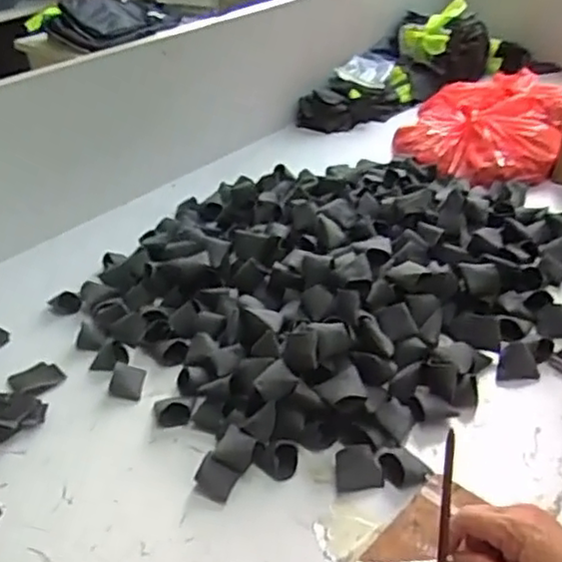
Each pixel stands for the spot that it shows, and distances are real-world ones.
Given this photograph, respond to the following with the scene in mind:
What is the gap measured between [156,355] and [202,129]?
573 millimetres

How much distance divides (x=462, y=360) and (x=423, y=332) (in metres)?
0.05

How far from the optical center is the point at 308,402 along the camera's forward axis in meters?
0.64

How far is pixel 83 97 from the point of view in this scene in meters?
0.97

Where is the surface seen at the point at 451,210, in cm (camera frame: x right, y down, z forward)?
(23.5, -9.8, 92.6)

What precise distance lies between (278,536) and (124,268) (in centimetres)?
44.6

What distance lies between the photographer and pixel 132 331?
0.79m

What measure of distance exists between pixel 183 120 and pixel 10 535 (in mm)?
774

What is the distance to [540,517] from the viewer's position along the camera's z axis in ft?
1.63

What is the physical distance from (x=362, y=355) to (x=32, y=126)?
606 millimetres

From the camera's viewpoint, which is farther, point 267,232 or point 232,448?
point 267,232

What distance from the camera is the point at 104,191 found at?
1.09 metres

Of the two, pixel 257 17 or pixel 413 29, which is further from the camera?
pixel 413 29

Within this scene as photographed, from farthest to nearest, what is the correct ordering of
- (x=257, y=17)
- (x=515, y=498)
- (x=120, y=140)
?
1. (x=257, y=17)
2. (x=120, y=140)
3. (x=515, y=498)

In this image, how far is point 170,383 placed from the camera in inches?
28.56

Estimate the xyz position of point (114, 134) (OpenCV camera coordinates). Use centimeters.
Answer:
(-27.1, -23.8, 105.4)

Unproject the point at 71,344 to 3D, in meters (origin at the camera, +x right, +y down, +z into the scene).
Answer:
(-0.259, 0.079, 0.803)

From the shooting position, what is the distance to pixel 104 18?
6.496 ft

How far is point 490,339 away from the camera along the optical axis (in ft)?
2.54

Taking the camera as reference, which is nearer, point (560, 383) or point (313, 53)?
point (560, 383)

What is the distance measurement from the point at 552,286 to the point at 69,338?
609 mm

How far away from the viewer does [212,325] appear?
77.7cm

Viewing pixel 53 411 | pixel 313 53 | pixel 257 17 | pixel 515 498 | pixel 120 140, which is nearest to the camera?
pixel 515 498
